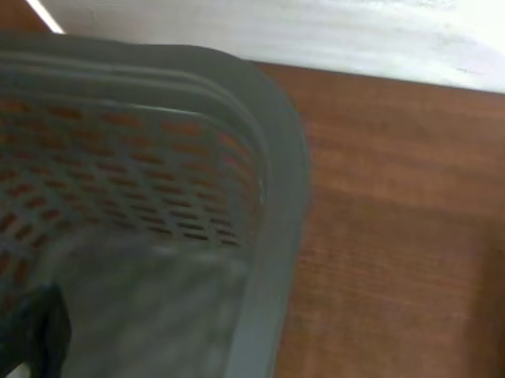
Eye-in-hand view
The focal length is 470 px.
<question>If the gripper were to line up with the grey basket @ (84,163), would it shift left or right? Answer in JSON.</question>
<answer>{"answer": "left"}</answer>
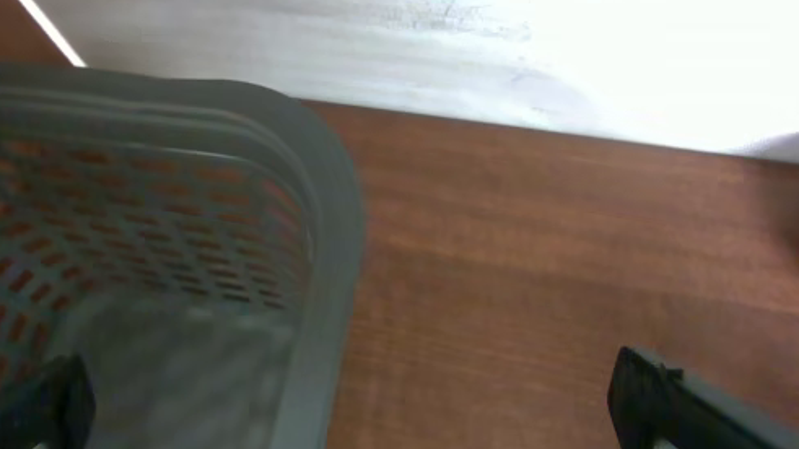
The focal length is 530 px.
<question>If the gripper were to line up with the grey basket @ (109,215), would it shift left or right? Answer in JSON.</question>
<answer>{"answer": "left"}</answer>
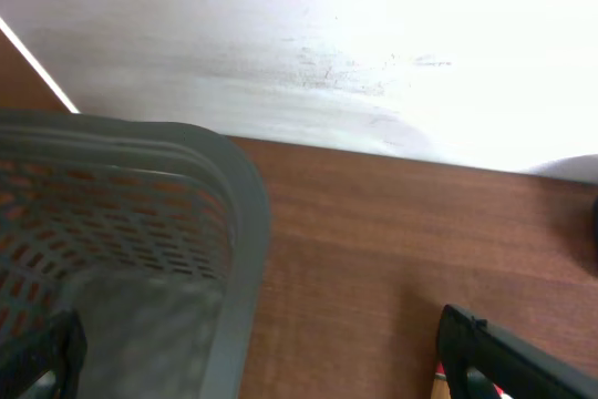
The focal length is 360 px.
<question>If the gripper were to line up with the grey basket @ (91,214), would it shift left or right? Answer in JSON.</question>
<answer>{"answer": "left"}</answer>
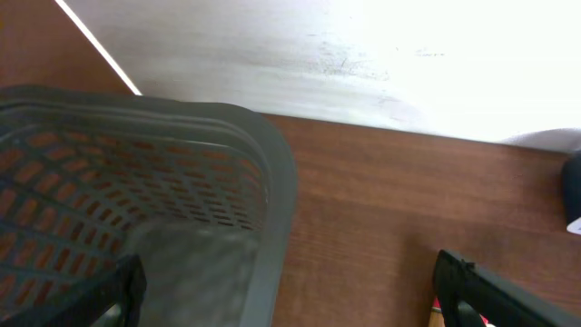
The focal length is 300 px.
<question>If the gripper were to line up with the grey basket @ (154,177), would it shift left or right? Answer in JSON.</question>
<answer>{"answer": "left"}</answer>
